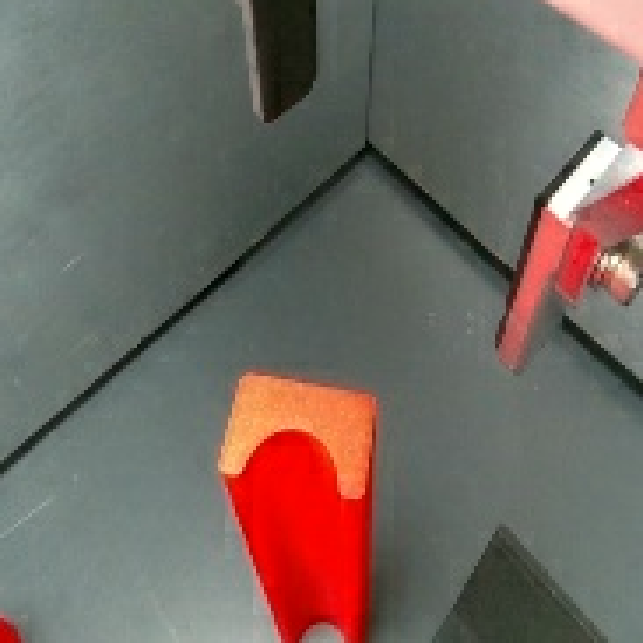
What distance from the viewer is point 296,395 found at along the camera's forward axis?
0.151 meters

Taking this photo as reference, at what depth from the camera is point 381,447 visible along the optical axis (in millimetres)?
307

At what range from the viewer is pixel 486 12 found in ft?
1.163

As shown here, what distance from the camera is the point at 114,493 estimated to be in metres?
0.305

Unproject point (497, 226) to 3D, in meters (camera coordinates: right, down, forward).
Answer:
(0.114, -0.046, 0.351)

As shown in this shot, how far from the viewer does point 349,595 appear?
0.635 feet

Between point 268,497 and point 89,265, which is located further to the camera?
point 89,265

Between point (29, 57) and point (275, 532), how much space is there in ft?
0.804

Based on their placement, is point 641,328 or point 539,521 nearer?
point 539,521

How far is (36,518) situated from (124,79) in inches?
7.47

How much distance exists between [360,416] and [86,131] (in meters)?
0.244

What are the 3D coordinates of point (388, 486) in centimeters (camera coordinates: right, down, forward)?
(3.6, 6.7, 29.6)

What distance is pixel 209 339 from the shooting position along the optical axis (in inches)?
13.62

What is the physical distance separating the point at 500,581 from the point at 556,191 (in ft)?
0.572

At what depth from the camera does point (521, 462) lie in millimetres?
297

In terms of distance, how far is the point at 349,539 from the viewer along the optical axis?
6.13 inches

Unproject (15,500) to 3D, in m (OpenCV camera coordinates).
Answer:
(-0.164, 0.072, 0.306)

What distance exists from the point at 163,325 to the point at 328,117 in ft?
0.511

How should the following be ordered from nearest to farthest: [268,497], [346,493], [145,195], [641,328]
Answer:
[346,493] → [268,497] → [641,328] → [145,195]

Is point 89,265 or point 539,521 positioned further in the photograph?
point 89,265

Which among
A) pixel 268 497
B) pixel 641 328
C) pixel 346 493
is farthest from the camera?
pixel 641 328

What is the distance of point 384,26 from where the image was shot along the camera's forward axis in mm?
398

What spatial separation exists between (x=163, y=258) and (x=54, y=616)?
156 mm
